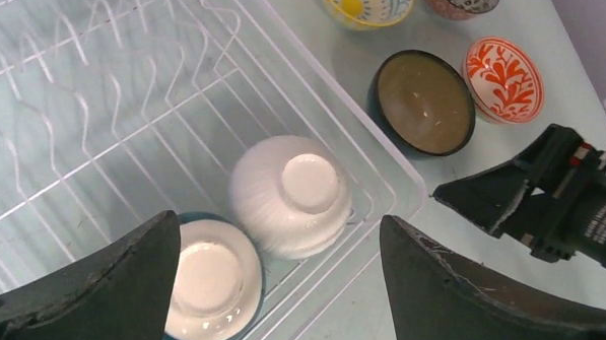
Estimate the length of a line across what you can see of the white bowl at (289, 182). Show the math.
Actual size ~ 10.6 cm
Edges: (252, 148), (331, 243)
Size in the image = sqrt((331 - 252)**2 + (243 - 148)**2) = 124 px
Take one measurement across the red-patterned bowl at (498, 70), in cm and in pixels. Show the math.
Actual size ~ 11.3 cm
Edges: (487, 37), (520, 122)
Size in the image = sqrt((520 - 487)**2 + (122 - 37)**2) = 91 px
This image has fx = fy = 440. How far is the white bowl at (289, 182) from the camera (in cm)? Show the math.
Depth = focal length * actual size / size in the image = 440 * 10.6 / 124 = 37.6 cm
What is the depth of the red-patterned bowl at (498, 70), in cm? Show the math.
Depth = focal length * actual size / size in the image = 440 * 11.3 / 91 = 54.6 cm
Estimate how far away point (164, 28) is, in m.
0.463
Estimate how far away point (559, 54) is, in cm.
65.8
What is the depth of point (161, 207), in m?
0.408
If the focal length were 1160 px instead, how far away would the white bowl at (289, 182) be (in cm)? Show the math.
Depth = focal length * actual size / size in the image = 1160 * 10.6 / 124 = 99.2 cm
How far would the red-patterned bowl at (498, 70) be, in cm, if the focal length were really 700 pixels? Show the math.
Depth = focal length * actual size / size in the image = 700 * 11.3 / 91 = 86.9 cm
